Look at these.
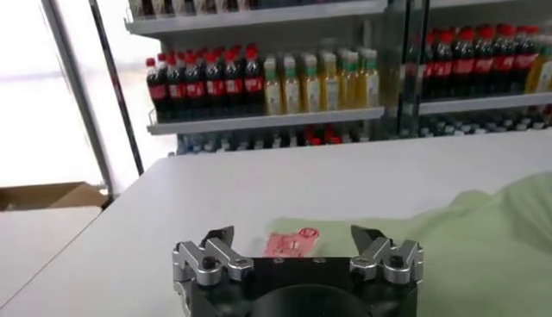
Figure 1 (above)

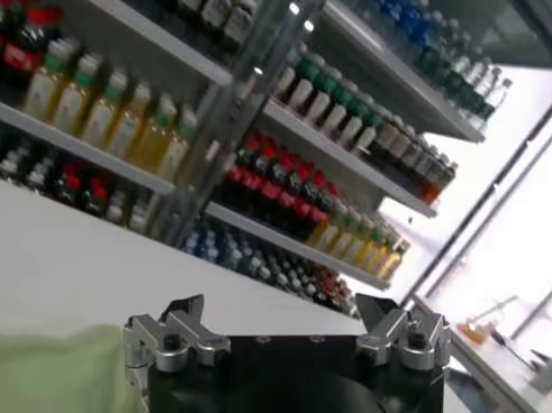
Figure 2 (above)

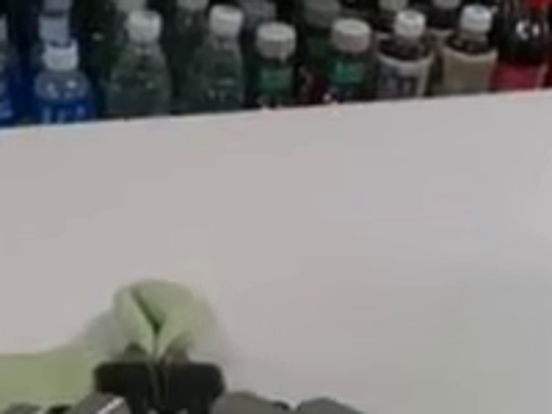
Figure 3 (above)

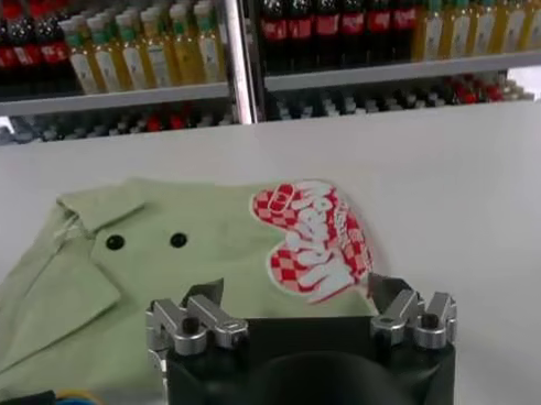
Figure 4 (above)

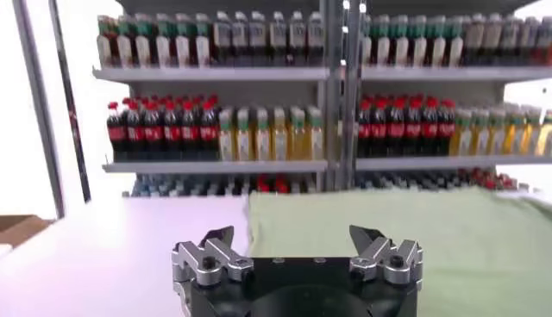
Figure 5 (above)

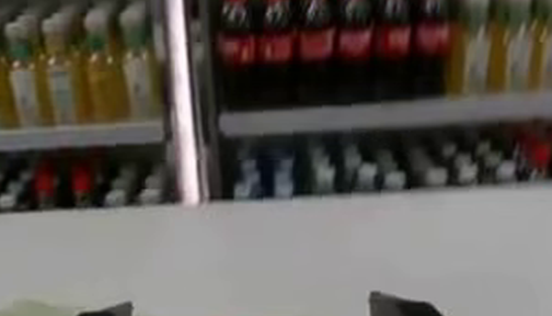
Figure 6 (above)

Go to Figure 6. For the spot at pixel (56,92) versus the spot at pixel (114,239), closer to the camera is the spot at pixel (114,239).
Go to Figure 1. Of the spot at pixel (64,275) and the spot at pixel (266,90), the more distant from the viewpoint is the spot at pixel (266,90).
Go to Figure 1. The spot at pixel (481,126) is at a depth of 120.7 cm.
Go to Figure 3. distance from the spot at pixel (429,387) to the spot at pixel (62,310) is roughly 9.6 cm
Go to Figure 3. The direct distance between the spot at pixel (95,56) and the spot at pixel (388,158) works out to 62.7 cm.
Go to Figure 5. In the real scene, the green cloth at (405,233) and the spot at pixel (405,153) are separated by 78.6 cm, point to point.
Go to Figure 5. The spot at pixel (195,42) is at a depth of 106.6 cm.
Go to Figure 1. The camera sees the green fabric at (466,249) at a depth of 27.8 cm.
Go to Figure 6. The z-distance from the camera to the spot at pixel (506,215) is 51.7 cm.
